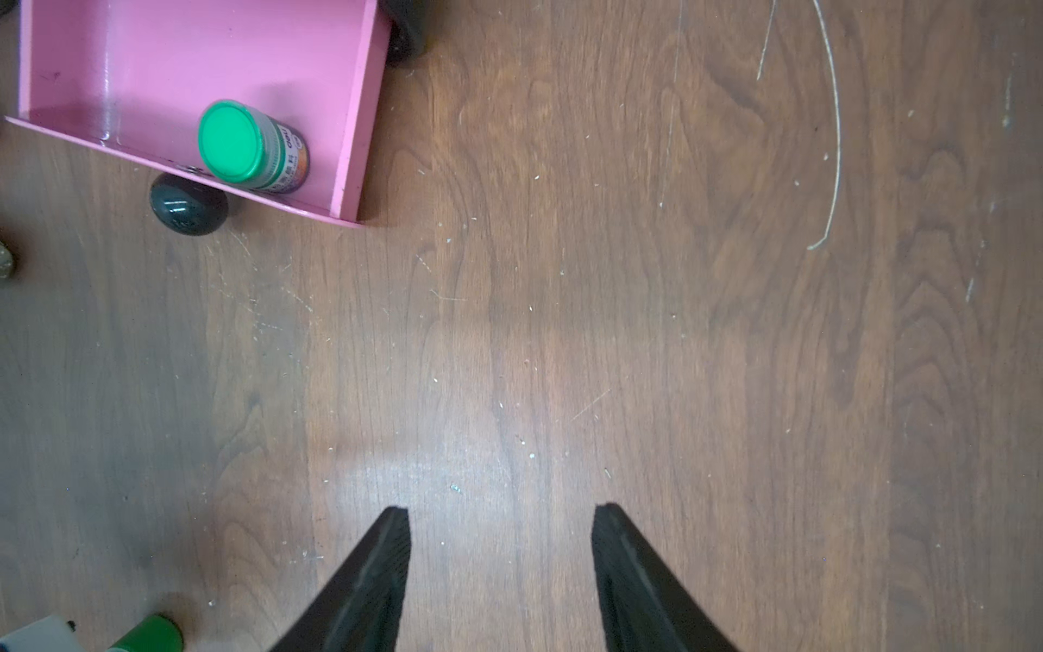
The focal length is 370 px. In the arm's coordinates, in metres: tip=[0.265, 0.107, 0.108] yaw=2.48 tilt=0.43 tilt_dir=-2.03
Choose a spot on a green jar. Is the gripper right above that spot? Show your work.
Green jar: pixel (251, 150)
Spot straight below the gripper: (526, 415)
Error right in the image: about -0.122 m
Error up in the image: about 0.117 m
Image right, in the arm's axes = (cos(yaw), sin(yaw)) = (cos(2.48), sin(2.48)) = (-0.789, 0.614)
Image up, in the arm's axes = (-sin(yaw), cos(yaw)) = (-0.614, -0.789)
Move = error right * image right + error up * image up = -0.122 * (-0.789, 0.614) + 0.117 * (-0.614, -0.789) = (0.024, -0.167) m
Target = tip + move = (0.265, 0.107) + (0.024, -0.167) = (0.289, -0.060) m
Distance to move = sqrt(0.024^2 + (-0.167)^2) = 0.169 m
Lined up (within 0.02 m)? 0.169 >= 0.02, so no
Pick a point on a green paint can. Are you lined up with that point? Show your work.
Green paint can: pixel (157, 630)
Spot straight below the gripper: (526, 415)
Error right in the image: about -0.222 m
Error up in the image: about -0.132 m
Image right, in the arm's axes = (cos(yaw), sin(yaw)) = (cos(2.48), sin(2.48)) = (-0.789, 0.614)
Image up, in the arm's axes = (-sin(yaw), cos(yaw)) = (-0.614, -0.789)
Move = error right * image right + error up * image up = -0.222 * (-0.789, 0.614) + (-0.132) * (-0.614, -0.789) = (0.256, -0.032) m
Target = tip + move = (0.265, 0.107) + (0.256, -0.032) = (0.521, 0.075) m
Distance to move = sqrt(0.256^2 + (-0.032)^2) = 0.258 m
Lined up (within 0.02 m)? 0.258 >= 0.02, so no
